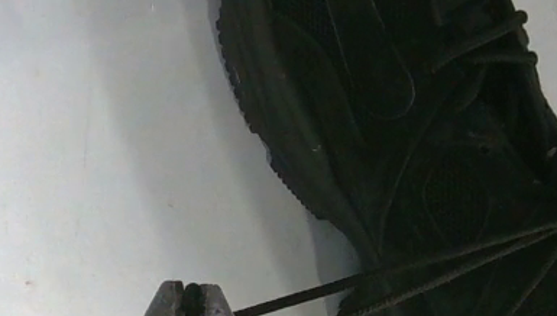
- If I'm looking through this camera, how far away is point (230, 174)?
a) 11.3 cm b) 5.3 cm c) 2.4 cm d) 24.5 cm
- d
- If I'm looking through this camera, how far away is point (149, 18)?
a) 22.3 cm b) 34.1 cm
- a
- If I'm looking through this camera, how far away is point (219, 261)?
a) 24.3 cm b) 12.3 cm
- a
